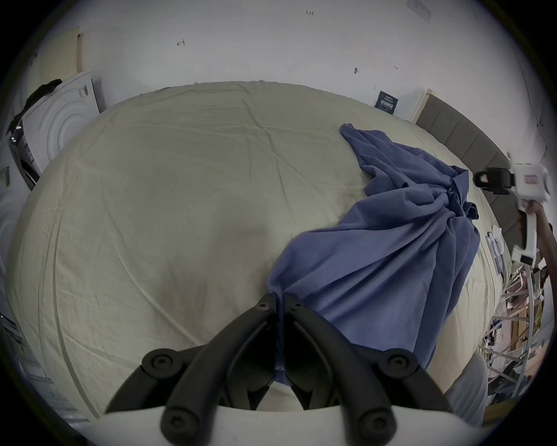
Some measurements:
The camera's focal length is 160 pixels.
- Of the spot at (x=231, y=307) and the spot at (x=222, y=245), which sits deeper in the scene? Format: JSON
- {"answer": "spot at (x=222, y=245)"}
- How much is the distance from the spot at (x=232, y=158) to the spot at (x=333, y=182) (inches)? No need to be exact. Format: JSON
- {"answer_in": 5}
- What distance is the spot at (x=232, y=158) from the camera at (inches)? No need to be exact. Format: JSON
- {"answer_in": 8}
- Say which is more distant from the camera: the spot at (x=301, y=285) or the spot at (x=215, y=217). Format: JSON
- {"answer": "spot at (x=215, y=217)"}
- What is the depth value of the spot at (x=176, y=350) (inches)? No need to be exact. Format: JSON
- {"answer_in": 3}
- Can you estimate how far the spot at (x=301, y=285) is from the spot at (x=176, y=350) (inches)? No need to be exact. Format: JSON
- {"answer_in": 4}
